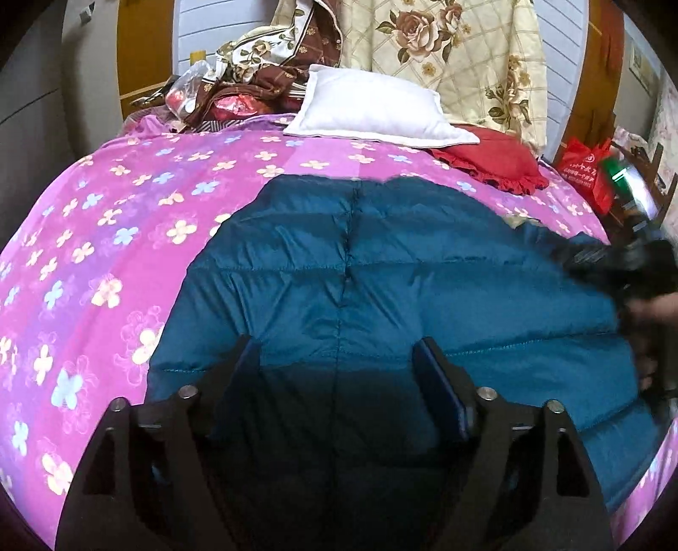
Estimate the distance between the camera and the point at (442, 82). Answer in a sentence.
It's about 0.659 metres away.
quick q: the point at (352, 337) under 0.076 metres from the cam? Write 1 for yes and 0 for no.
0
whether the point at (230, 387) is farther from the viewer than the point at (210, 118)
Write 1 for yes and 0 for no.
0
